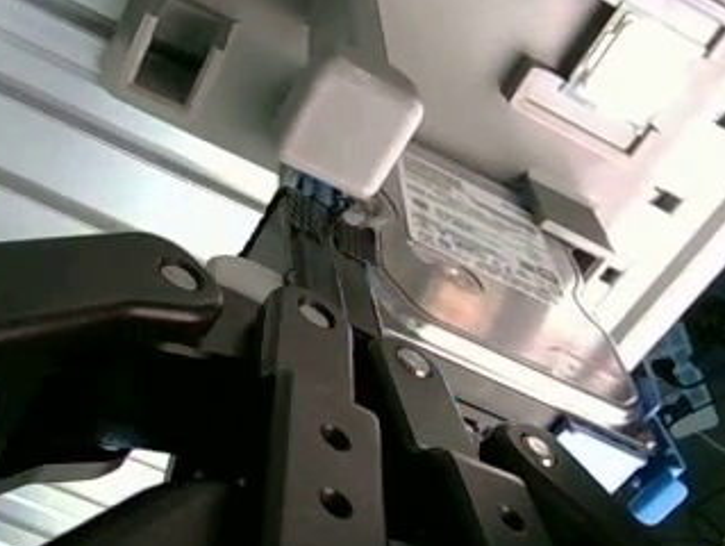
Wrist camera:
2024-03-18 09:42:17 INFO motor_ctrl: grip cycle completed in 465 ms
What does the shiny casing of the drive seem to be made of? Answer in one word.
Metal
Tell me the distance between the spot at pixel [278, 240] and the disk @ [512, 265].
About 159 millimeters
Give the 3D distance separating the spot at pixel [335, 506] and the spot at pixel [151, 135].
About 302 millimeters
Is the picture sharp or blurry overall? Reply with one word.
Blurry
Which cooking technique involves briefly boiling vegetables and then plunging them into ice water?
Blanching
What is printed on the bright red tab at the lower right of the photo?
The tab at the lower right is blue, not red, and no printing can be seen on it.
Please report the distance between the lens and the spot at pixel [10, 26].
About 339 millimeters
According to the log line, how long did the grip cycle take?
465 ms
